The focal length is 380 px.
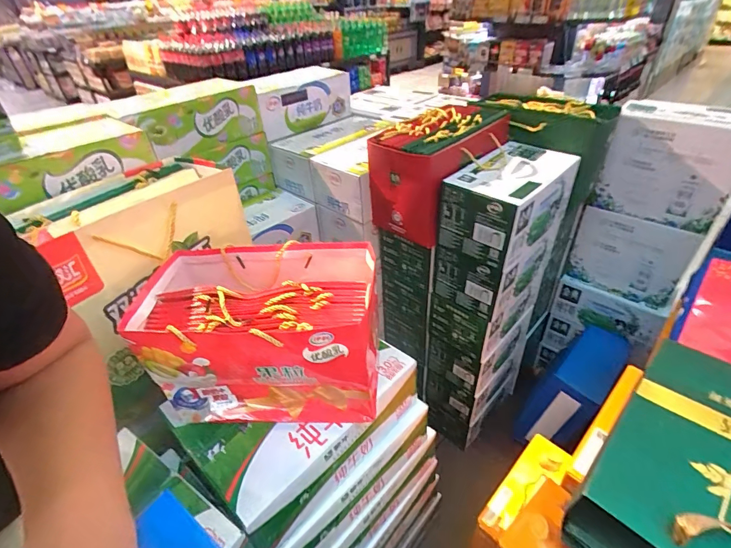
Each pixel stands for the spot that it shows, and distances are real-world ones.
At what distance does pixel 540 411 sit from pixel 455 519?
1.325 ft

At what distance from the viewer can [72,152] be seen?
25.85 inches

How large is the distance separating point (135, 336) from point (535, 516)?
1.878 ft

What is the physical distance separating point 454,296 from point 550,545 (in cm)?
51.1

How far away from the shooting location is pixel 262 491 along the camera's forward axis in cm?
48.9

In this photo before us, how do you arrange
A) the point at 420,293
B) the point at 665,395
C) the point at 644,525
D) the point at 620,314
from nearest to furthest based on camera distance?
the point at 644,525, the point at 665,395, the point at 420,293, the point at 620,314

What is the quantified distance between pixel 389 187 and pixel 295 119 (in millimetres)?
535

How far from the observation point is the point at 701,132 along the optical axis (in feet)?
3.261

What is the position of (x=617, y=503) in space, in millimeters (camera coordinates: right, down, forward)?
(278, 254, 422)

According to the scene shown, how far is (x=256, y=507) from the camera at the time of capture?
0.480 meters

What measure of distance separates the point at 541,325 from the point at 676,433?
0.971 meters

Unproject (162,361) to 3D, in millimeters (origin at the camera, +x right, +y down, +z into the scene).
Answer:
(-263, 114, 496)

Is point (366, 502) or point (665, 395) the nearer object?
point (665, 395)

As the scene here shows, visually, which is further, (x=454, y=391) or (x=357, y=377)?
(x=454, y=391)

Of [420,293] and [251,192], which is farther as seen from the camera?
[251,192]

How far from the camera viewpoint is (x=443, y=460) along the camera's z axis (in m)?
1.229

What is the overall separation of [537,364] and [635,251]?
0.548 m

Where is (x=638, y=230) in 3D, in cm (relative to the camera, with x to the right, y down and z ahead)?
(80.7, -12.9, 112.7)

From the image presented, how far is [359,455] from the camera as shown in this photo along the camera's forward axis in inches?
23.87

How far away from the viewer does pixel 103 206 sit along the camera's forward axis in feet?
2.119

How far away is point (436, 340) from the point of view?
1.040 metres

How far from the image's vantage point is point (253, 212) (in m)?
1.048

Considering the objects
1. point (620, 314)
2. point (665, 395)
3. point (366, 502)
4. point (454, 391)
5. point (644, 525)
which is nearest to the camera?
point (644, 525)
